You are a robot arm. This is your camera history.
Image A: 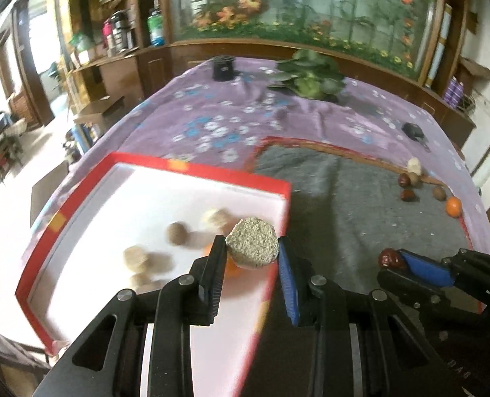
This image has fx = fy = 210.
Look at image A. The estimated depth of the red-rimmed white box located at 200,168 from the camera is 234mm.
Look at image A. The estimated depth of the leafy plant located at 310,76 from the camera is 370mm.
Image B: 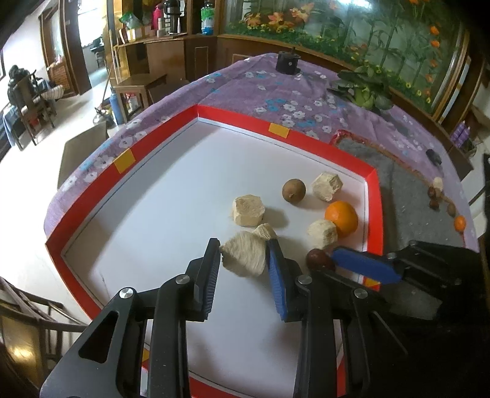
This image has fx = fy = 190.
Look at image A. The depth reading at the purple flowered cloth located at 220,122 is 342mm.
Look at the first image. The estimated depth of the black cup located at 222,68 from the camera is 450mm.
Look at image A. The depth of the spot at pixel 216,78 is 475mm.
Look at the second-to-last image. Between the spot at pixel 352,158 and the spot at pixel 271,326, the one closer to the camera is the spot at pixel 271,326.
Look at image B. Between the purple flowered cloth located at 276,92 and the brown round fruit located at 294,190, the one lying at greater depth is the purple flowered cloth.
